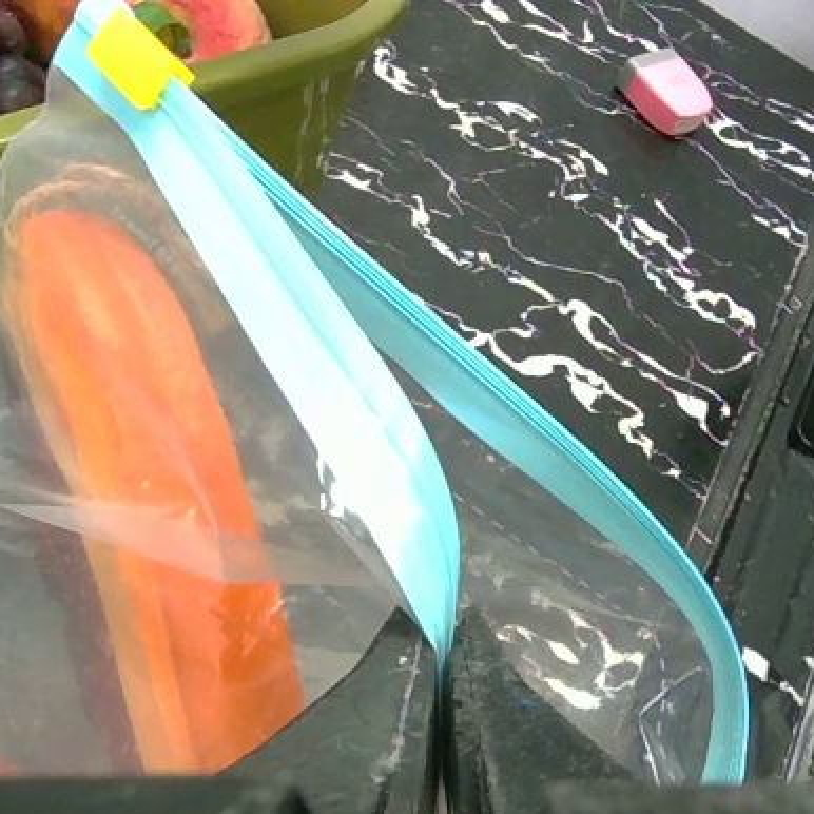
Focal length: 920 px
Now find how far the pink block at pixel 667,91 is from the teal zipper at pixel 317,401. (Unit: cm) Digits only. 53.0
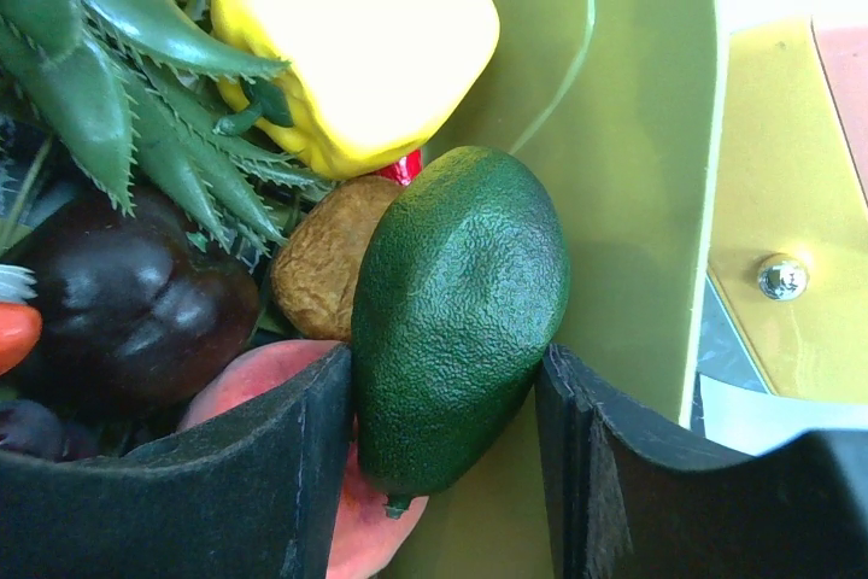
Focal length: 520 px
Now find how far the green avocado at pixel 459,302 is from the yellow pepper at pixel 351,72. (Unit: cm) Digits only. 7.5
